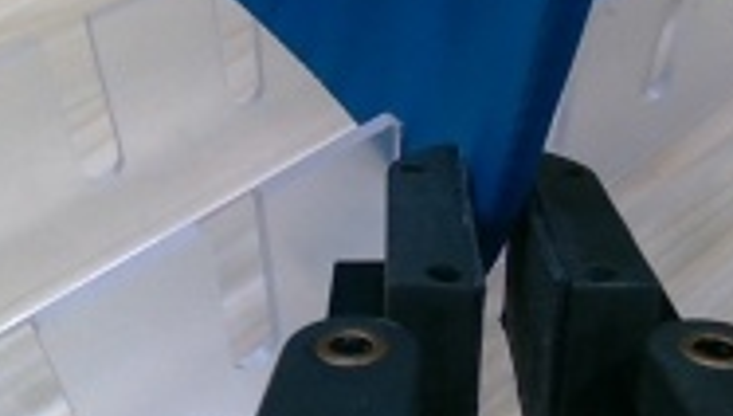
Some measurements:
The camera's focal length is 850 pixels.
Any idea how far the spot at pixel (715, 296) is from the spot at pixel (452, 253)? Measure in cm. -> 13.6 cm
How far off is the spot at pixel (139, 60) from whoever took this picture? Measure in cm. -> 19.0 cm
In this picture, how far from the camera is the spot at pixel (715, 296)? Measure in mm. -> 199 mm
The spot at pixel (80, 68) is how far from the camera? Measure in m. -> 0.229 m
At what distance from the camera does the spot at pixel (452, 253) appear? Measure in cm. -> 8.6 cm
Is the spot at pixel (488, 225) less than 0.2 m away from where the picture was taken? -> yes
